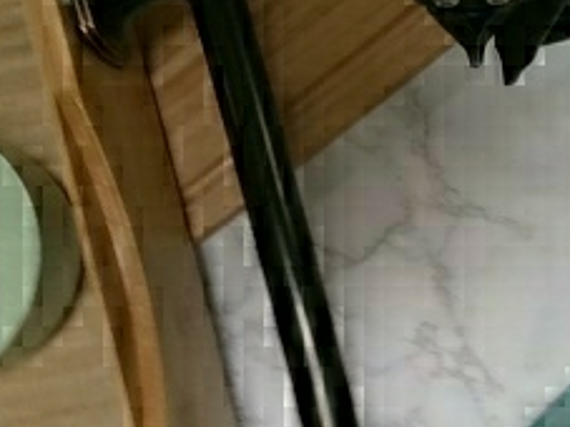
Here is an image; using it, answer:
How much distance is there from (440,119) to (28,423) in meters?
0.24

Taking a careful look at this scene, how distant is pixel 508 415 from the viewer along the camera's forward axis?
1.188ft

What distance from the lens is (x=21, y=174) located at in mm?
316

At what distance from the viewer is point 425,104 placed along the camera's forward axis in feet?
1.23

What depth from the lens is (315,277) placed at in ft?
0.96

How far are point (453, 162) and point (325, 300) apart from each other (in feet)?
0.39

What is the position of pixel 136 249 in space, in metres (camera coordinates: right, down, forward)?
(-0.054, 0.013, 0.291)

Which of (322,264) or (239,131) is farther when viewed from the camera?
(322,264)

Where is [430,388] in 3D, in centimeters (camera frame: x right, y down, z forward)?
(7.0, 8.4, 36.9)

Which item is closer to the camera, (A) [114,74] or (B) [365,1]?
(A) [114,74]

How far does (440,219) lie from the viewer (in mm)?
373

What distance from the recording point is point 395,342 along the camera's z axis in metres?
0.37

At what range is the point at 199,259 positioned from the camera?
1.279 feet

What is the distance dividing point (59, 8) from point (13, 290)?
14.1 cm

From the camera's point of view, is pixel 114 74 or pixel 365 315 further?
pixel 365 315

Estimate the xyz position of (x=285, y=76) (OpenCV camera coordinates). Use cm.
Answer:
(0.0, -6.5, 37.0)

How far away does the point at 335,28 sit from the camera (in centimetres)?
36.7

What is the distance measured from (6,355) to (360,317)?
15.8 cm

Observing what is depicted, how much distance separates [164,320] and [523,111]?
19.7 cm

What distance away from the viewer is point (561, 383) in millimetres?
359

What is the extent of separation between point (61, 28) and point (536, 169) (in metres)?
0.22
